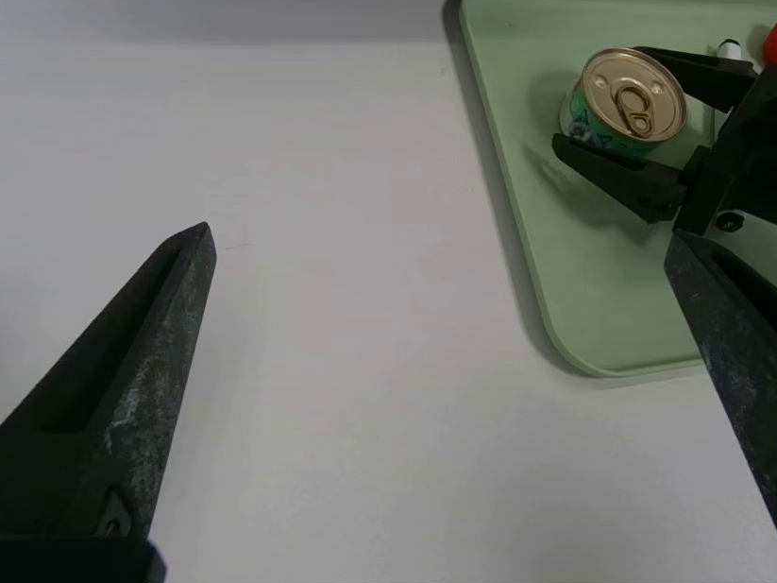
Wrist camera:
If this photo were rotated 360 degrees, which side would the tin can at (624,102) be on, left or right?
right
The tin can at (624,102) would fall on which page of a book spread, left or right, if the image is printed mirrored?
left
